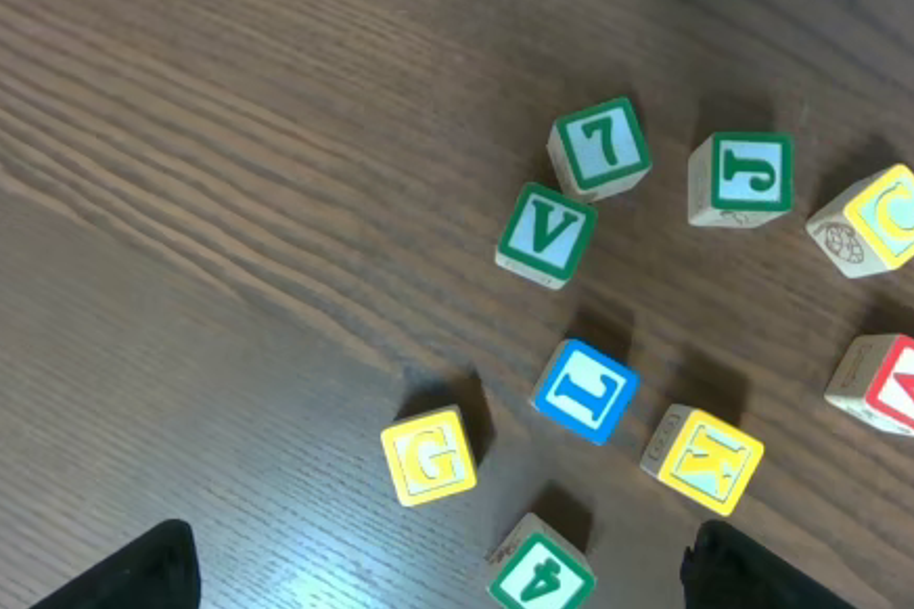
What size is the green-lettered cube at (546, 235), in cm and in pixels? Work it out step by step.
Real size ≈ 3.2 cm
Endpoints: (528, 276), (563, 198)
Size in pixels = √((563 - 528)² + (276 - 198)²) = 85 px
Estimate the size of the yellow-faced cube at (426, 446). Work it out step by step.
Real size ≈ 3.0 cm
Endpoints: (418, 417), (440, 496)
Size in pixels = √((440 - 418)² + (496 - 417)²) = 82 px
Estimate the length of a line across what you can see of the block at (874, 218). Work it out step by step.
Real size ≈ 3.4 cm
Endpoints: (849, 187), (908, 260)
Size in pixels = √((908 - 849)² + (260 - 187)²) = 94 px
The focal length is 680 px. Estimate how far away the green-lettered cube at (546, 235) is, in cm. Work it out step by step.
Depth = focal length × real size / size in pixels = 680 × 3.2 / 85 = 25.6 cm
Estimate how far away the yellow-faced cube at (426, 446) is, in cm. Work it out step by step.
Depth = focal length × real size / size in pixels = 680 × 3.0 / 82 = 24.9 cm
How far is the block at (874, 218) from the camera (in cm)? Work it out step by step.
Depth = focal length × real size / size in pixels = 680 × 3.4 / 94 = 24.6 cm
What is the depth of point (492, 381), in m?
0.286
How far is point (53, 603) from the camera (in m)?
0.069
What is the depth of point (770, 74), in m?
0.286
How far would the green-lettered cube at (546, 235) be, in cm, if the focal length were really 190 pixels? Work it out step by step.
Depth = focal length × real size / size in pixels = 190 × 3.2 / 85 = 7.2 cm
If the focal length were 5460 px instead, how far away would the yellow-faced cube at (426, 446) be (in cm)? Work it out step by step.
Depth = focal length × real size / size in pixels = 5460 × 3.0 / 82 = 199.8 cm
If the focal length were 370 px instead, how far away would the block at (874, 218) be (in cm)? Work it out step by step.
Depth = focal length × real size / size in pixels = 370 × 3.4 / 94 = 13.4 cm
